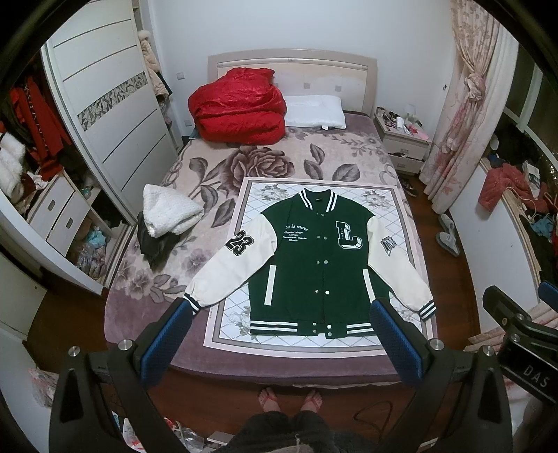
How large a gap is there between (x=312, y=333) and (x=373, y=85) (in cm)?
212.9

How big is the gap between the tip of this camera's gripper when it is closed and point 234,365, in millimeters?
727

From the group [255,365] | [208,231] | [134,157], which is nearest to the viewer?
[255,365]

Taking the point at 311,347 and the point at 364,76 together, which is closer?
the point at 311,347

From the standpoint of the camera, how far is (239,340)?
738 mm

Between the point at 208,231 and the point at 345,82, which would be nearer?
the point at 208,231

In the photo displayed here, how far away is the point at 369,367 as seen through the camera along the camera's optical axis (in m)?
0.665

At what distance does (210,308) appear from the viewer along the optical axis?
0.811 metres

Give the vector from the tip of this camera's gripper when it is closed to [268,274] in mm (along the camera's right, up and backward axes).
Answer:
(-55, -115, -767)

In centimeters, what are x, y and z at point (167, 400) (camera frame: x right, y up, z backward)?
(-70.5, -100.4, -90.6)

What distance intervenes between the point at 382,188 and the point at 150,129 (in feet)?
6.684

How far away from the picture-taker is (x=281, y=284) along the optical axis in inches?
34.33

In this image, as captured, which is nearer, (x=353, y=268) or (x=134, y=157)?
(x=353, y=268)

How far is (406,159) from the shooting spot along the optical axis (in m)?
1.902

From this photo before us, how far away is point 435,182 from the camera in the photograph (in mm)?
1709

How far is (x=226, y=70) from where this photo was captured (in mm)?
1512

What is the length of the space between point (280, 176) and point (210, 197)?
0.436 meters

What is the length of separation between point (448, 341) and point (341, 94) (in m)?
2.325

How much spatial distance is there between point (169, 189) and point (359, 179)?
1.098 metres

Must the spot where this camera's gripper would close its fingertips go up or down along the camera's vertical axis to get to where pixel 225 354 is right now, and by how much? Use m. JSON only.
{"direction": "down", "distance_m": 0.403}

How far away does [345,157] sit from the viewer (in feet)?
4.472

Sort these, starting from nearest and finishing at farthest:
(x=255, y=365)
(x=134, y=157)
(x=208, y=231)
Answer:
1. (x=255, y=365)
2. (x=208, y=231)
3. (x=134, y=157)

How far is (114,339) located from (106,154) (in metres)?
1.327

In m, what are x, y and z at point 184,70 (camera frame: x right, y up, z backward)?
(-0.986, 1.710, -1.513)

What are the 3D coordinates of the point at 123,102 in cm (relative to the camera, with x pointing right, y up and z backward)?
(-129.9, 111.6, -113.1)

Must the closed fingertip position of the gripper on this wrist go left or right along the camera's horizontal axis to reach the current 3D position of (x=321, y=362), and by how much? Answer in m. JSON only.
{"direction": "right", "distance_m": 0.148}

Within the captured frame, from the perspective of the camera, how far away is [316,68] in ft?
4.841
